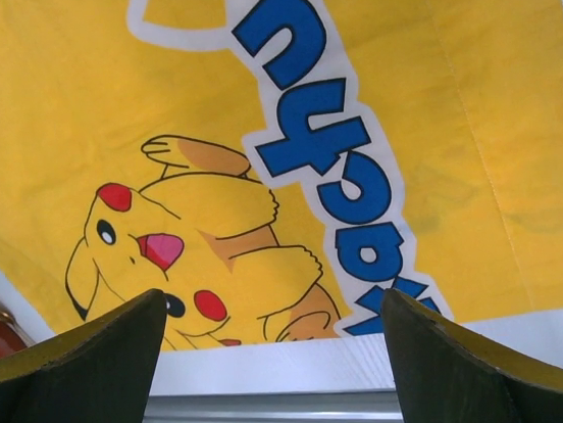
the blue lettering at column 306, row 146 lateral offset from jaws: Right 1.8 cm
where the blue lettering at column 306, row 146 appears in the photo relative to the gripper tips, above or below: Above
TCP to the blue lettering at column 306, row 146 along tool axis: 11.0 cm
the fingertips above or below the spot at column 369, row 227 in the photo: Below
